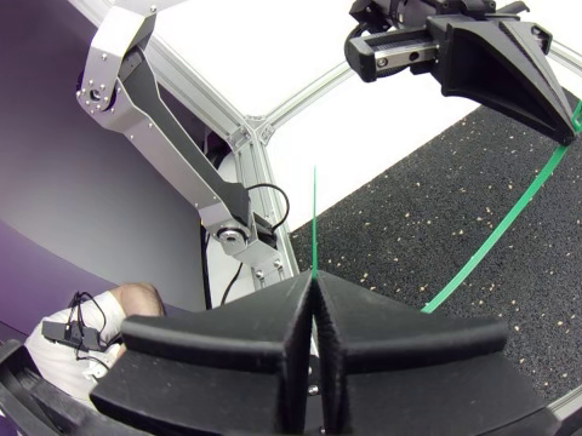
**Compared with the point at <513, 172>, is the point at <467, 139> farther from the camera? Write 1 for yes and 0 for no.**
1

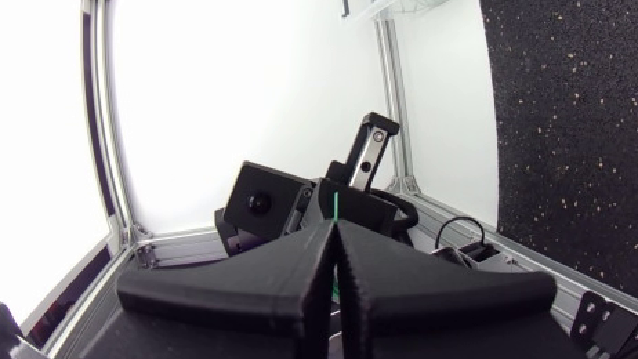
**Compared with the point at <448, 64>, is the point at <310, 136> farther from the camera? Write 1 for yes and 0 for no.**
1

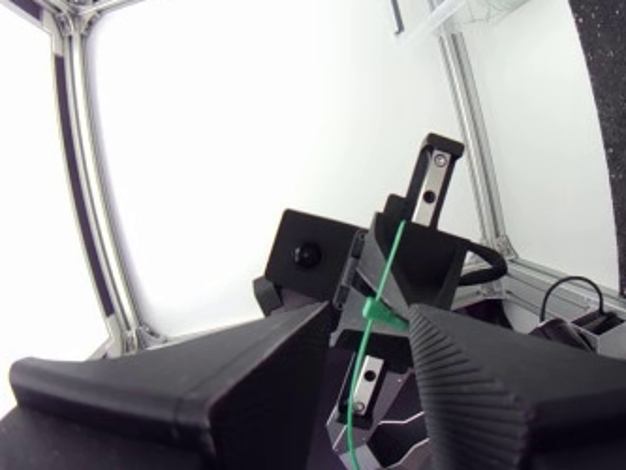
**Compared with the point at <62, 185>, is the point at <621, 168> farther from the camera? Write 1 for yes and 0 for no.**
0

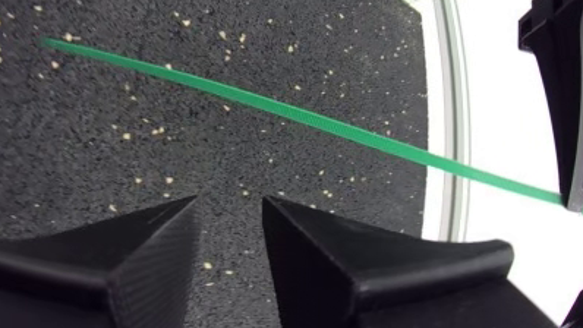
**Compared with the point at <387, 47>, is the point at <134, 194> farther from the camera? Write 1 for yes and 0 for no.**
0

